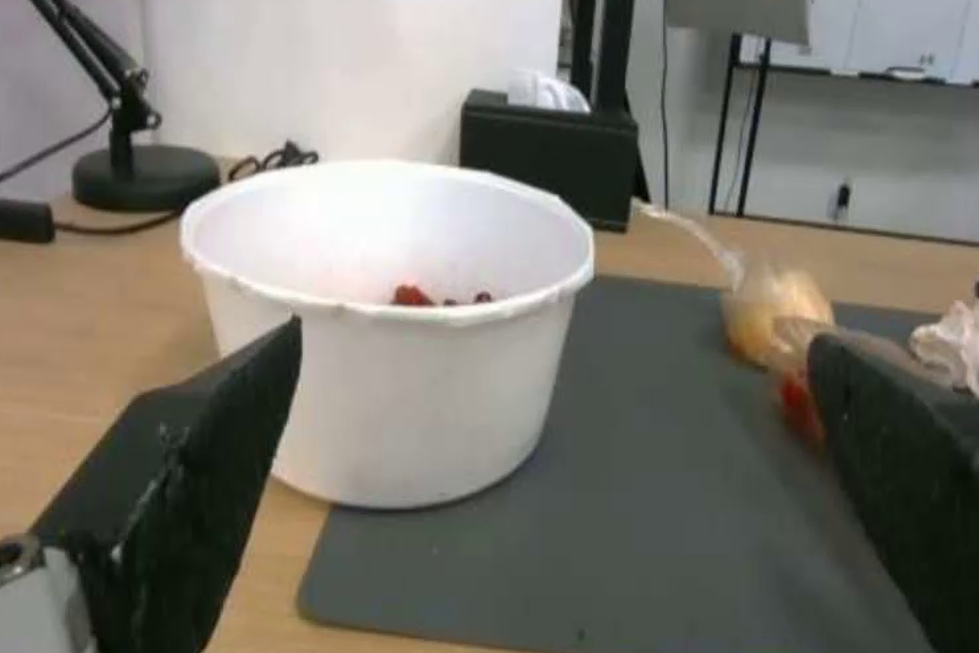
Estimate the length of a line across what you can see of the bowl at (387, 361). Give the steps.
Real size: about 22.3 cm
Edge pixels: (387, 160), (387, 509)
Size in pixels = 509 - 160 = 349 px
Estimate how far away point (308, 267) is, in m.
0.450
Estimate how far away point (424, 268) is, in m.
0.485
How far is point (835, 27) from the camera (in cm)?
279.1
